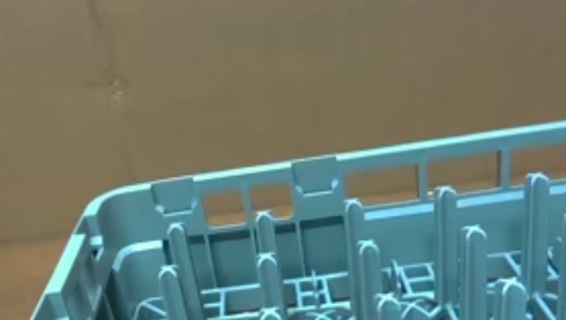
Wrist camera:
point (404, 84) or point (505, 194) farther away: Point (404, 84).
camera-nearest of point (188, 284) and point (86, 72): Point (188, 284).
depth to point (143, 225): 17.6 inches.
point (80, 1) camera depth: 22.1 inches.
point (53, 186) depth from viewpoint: 24.4 inches.
